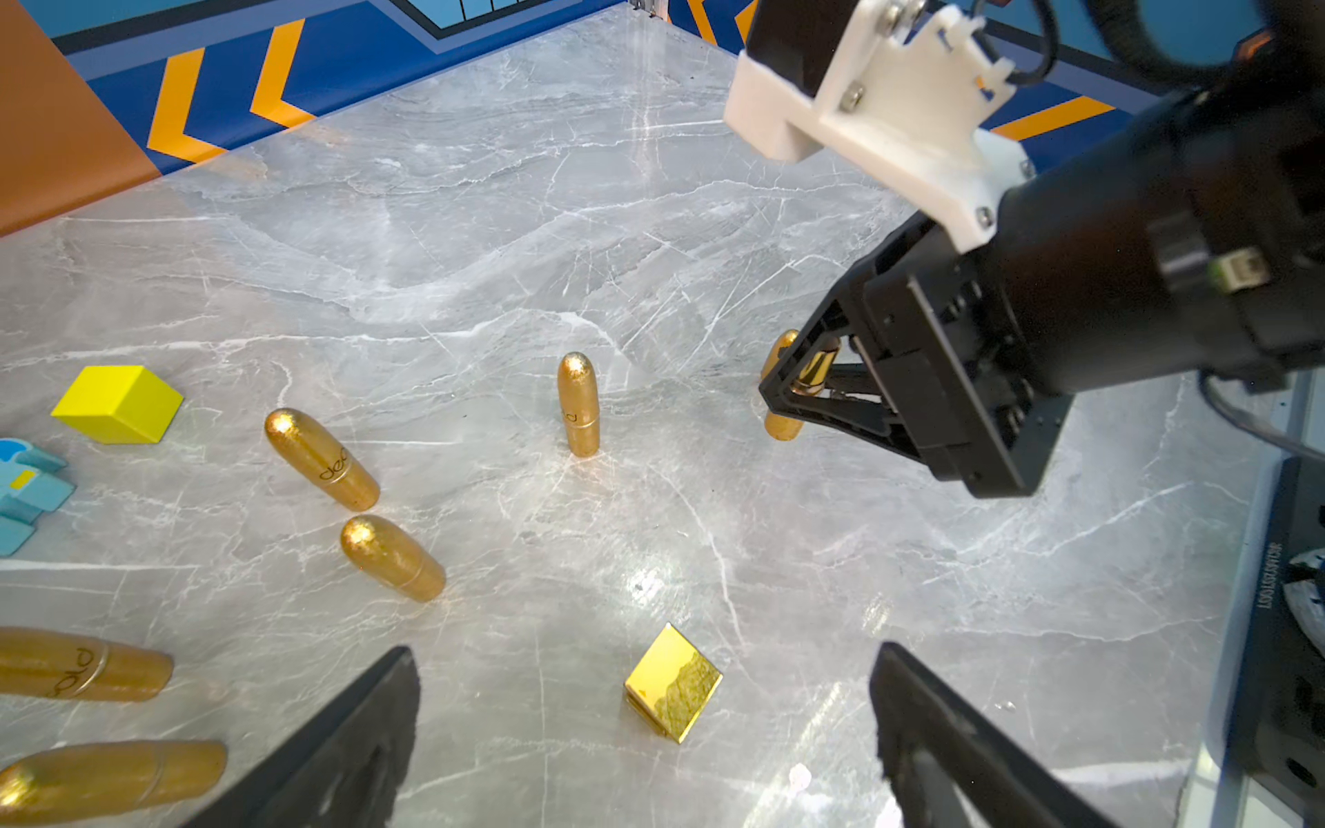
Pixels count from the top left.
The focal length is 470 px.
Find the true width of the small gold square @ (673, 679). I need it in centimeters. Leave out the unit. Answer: 2.3
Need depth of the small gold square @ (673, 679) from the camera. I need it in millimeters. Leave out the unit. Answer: 144
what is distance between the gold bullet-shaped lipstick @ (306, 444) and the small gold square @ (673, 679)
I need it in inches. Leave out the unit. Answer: 6.7
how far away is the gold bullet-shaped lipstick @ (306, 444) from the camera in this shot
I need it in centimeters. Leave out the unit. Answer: 19.3
